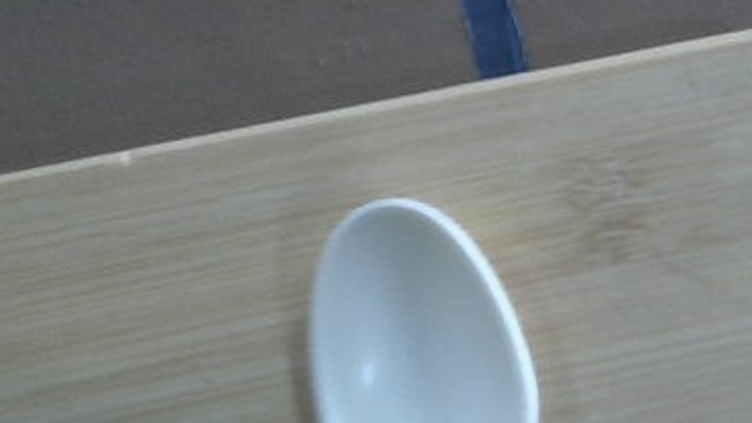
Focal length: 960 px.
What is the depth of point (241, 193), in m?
0.17
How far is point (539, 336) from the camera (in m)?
0.17
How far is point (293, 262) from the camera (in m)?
0.17
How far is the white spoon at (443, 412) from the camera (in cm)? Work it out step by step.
True size ≈ 3.6 cm
Edges: (315, 412), (539, 412)
Apparent size = 539 - 315 = 224 px
Distance = focal length · true size / apparent size = 960 · 3.6 / 224 = 15.4 cm
